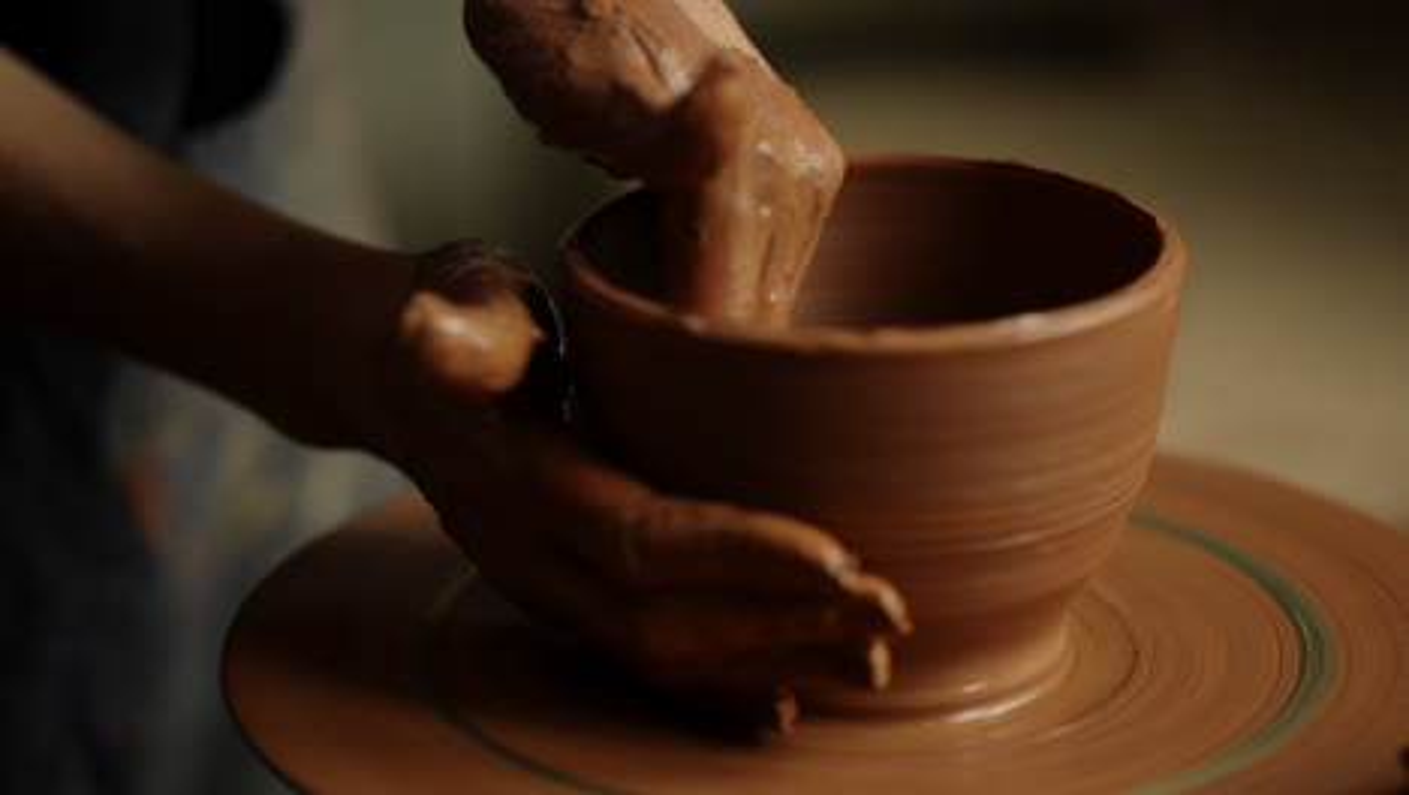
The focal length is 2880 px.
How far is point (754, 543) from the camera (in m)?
0.84
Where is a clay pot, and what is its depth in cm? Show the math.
Pixel: (913, 399)
Edge pixels: (564, 308), (1148, 459)
Size in the image = sqrt((1148 - 564)^2 + (459 - 308)^2) = 603 px
Real size ≈ 18.5 cm
Distance = focal length * real size / size in the image = 2880 * 18.5 / 603 = 88.4 cm
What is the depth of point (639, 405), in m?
0.89
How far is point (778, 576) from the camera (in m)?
0.85
